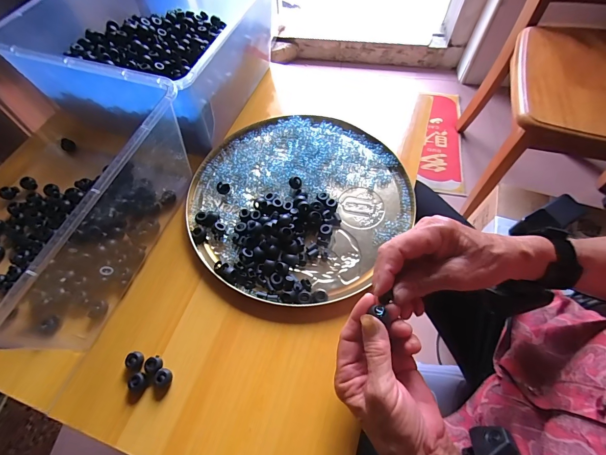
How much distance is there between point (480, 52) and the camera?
1.266 m

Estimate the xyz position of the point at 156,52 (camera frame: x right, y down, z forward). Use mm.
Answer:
(-238, -285, 515)

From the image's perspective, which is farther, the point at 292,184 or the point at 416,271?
the point at 292,184

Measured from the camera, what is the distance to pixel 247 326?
35.4 centimetres

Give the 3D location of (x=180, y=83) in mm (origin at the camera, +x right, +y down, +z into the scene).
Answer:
(-132, -155, 341)

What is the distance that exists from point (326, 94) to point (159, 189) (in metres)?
1.276

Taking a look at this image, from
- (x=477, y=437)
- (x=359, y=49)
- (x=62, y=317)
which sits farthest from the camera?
(x=359, y=49)

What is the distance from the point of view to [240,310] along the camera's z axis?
1.184 feet

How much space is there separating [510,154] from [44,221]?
85.7 cm

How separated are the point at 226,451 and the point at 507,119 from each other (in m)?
1.300

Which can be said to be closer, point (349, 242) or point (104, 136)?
point (349, 242)

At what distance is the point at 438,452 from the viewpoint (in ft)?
0.826

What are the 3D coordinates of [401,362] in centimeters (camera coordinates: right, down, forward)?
(9.2, 12.6, 29.5)

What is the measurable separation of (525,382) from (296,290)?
253 millimetres

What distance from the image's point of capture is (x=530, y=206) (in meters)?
0.671

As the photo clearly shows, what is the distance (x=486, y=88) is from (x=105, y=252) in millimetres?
1129

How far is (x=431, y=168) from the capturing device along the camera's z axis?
109.6cm

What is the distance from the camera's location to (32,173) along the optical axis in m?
0.494

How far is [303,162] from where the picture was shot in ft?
1.481

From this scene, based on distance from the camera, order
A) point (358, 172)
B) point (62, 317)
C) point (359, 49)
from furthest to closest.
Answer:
point (359, 49) > point (358, 172) > point (62, 317)

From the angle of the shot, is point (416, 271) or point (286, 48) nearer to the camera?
point (416, 271)

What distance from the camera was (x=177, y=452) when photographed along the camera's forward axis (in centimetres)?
29.8

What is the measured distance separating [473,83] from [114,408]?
63.86 inches
